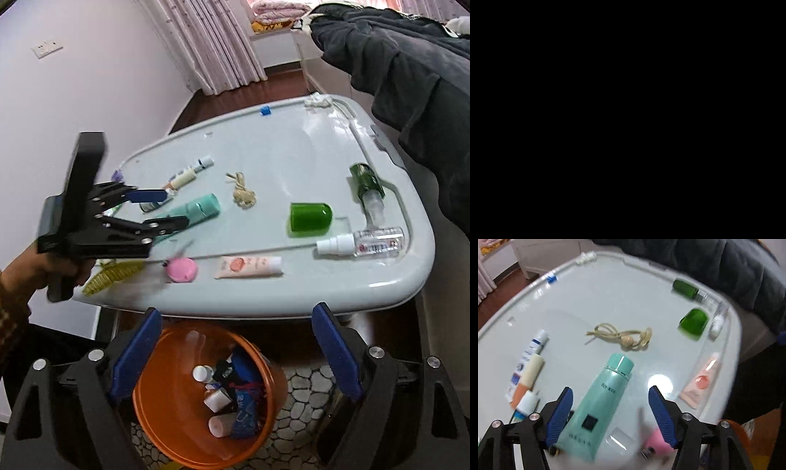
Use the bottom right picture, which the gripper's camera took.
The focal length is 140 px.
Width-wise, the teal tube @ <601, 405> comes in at 0.034 meters.
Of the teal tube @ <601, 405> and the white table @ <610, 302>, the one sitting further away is the white table.
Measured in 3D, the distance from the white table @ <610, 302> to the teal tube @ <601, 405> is 0.170 meters.
